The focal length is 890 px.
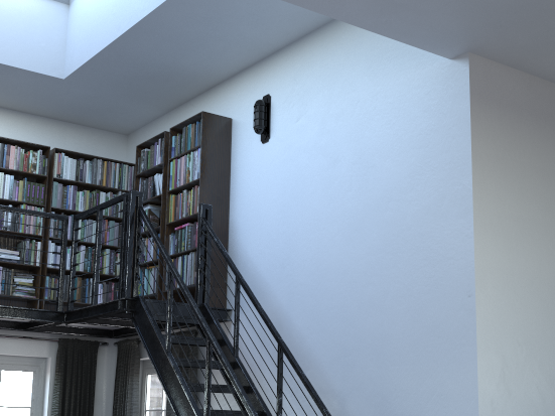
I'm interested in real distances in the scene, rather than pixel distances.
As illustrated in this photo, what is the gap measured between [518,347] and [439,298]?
0.52m

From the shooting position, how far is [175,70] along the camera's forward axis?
752 centimetres

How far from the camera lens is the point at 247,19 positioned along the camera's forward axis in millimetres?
6592

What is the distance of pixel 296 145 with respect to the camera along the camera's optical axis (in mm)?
6716

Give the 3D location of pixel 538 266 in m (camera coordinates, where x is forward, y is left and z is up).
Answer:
(5.43, -1.58, -0.35)

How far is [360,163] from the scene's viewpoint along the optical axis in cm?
608

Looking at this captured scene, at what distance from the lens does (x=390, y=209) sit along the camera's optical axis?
18.9ft

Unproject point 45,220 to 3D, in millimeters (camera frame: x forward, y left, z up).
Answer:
(8306, 2170, -114)

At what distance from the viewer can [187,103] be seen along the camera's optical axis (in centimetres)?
824

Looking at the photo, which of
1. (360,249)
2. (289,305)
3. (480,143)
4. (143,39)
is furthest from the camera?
(143,39)

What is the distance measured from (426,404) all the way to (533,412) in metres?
0.61

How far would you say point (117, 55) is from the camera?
7259 millimetres

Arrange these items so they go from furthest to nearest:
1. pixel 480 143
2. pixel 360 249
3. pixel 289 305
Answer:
pixel 289 305
pixel 360 249
pixel 480 143

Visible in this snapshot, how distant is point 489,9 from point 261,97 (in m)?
2.68

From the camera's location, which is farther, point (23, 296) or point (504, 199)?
point (23, 296)

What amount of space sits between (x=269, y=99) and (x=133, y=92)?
1.55m

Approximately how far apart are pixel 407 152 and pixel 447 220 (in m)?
0.60

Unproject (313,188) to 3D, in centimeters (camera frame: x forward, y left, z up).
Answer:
(645, -26, 14)

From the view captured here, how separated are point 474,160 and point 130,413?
4.28 meters

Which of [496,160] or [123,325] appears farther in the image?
[123,325]

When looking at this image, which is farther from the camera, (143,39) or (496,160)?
(143,39)

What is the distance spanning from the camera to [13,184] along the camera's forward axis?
8123 millimetres

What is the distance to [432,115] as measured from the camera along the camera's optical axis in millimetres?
5577
